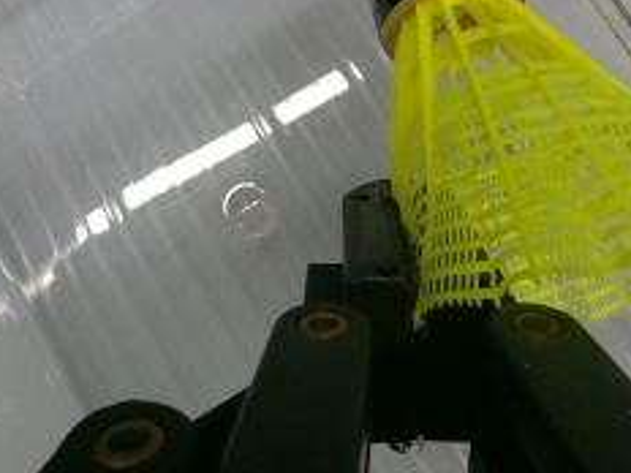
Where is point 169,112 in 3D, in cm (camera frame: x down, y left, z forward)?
(-3.8, 4.5, 18.3)

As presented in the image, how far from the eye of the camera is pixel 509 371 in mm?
68

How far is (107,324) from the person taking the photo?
182 millimetres

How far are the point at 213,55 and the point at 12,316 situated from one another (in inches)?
4.02

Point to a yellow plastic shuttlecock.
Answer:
(556,172)

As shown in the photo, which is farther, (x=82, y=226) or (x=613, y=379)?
(x=82, y=226)

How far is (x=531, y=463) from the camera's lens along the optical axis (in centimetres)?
6.5

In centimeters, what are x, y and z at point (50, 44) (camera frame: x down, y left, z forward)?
(-6.2, 8.5, 19.1)

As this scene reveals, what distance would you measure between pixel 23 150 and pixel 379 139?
0.371 feet

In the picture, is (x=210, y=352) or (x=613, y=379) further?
(x=210, y=352)

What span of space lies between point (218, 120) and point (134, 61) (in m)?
0.034

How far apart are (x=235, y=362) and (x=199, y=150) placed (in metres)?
0.064

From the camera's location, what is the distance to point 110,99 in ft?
0.611

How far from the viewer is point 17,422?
0.185 m

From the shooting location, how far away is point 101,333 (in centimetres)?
18.2

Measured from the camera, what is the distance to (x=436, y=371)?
8.2 cm

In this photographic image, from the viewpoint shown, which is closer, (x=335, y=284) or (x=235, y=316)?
(x=335, y=284)

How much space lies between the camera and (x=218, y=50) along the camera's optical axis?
0.594 ft
